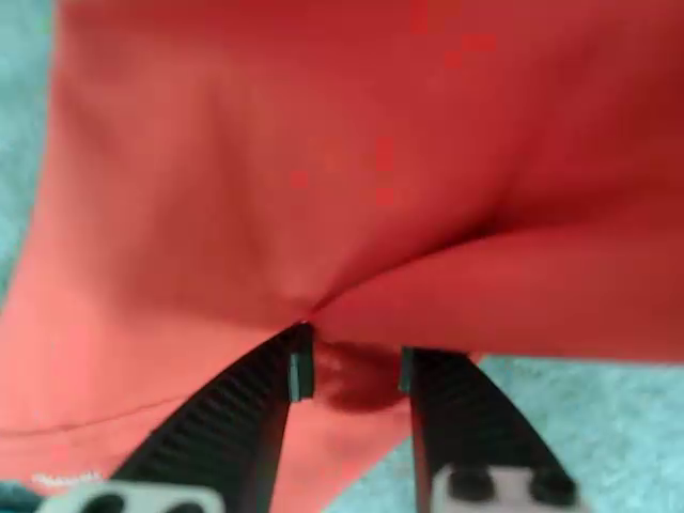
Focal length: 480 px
Report the depth value at the red shirt located at (321,160). Answer in centimeters. 11.5
How far from the camera would you say the surface at (487,420) is? Answer in centimeters. 9.3
If I drew a straight line from the surface at (328,269) to the red shirt located at (321,160), how long would it be? Answer in centimeters. 3.1
How far away does the surface at (524,117) sit from the point where this was shot? Answer in centimeters. 11.5
